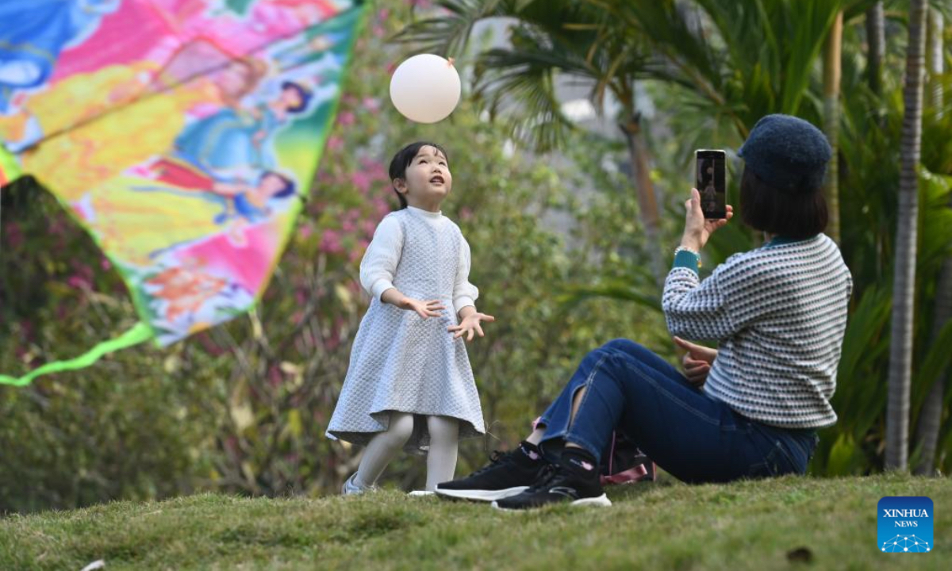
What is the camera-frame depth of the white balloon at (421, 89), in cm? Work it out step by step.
Opposite edges: (389, 88), (461, 88)
Actual size across the line of sight ≈ 25.8 cm
Size in pixels = 461 − 389 = 72 px
Focal length ≈ 2690 px
Distance = focal length × actual size ÷ size in pixels = 2690 × 25.8 ÷ 72 = 963.9 cm
